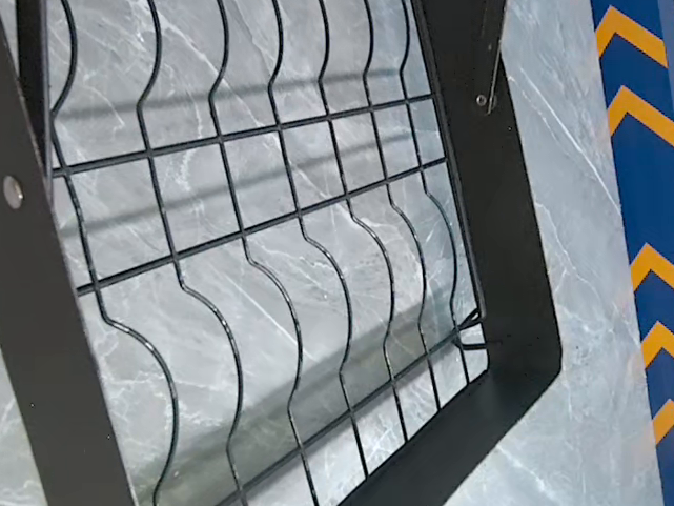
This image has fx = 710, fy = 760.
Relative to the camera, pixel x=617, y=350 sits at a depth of 0.67 m.
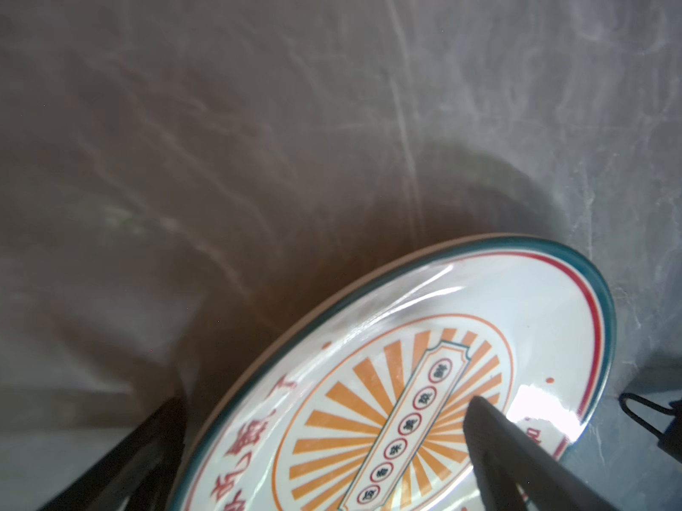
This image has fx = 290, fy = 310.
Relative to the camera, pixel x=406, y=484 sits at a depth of 0.15 m.
